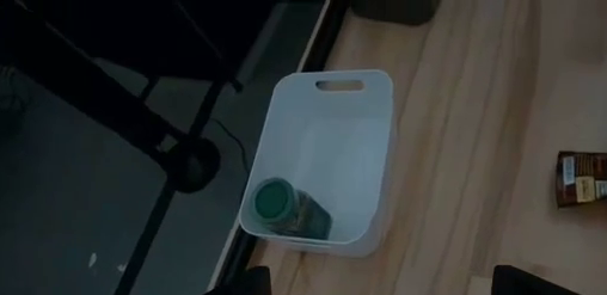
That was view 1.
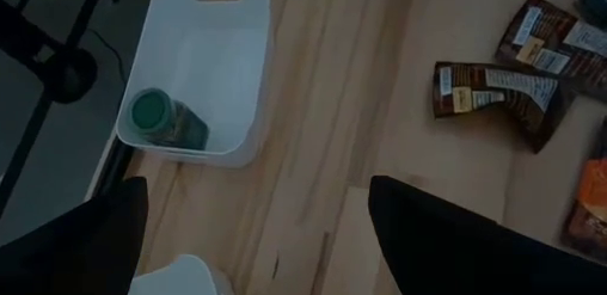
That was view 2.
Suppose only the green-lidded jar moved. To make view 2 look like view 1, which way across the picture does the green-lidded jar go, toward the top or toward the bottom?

toward the bottom

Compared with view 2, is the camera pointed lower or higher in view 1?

higher

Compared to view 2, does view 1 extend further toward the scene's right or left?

left

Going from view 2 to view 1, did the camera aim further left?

yes

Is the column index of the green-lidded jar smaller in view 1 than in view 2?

no

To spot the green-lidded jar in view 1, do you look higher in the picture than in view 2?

no

